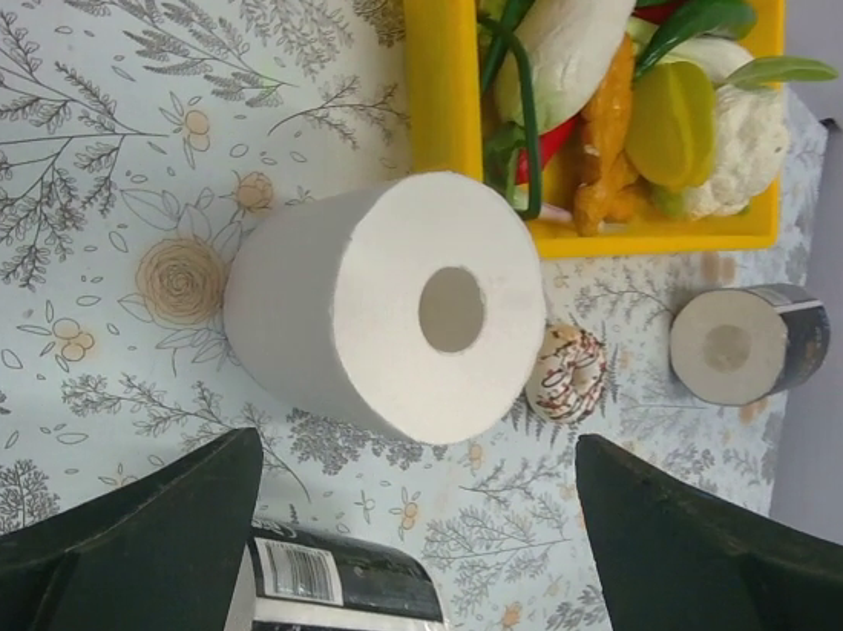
**To get the plain white paper towel roll at (x=388, y=305) sharp after focusing on the white donut, would the focus have to move farther out?
Options: yes | no**
no

**If two balls were rolled at equal speed straight from the camera, one to the carried roll at (x=745, y=345) and one to the plain white paper towel roll at (x=388, y=305), which object would be hit first, the carried roll at (x=745, y=345) or the plain white paper towel roll at (x=388, y=305)?
Options: the plain white paper towel roll | the carried roll**
the plain white paper towel roll

**If this image were shown on a transparent display and viewed from its back, is the carried roll at (x=745, y=345) to the right or left of the white donut?
Options: left | right**
left

**A cursor meant for the white donut was placed on the carried roll at (x=745, y=345) by mistake. Which direction, as seen in this photo, corrects it: right or left?
Options: left | right**
left

